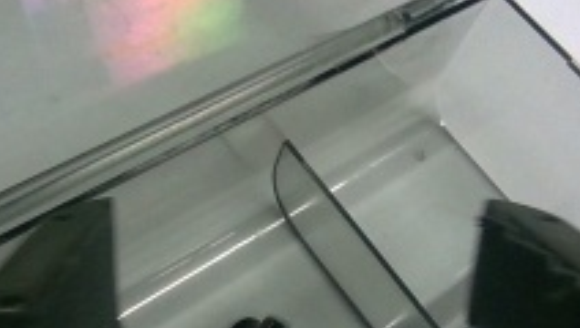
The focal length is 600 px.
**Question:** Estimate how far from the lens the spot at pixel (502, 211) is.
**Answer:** Around 0.100 m.

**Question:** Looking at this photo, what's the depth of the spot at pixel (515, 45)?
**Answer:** Around 0.154 m.

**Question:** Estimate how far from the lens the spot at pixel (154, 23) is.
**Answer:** Around 0.181 m.

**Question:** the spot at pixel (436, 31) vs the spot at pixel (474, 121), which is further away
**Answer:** The spot at pixel (474, 121).

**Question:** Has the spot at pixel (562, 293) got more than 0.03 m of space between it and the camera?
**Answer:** Yes.

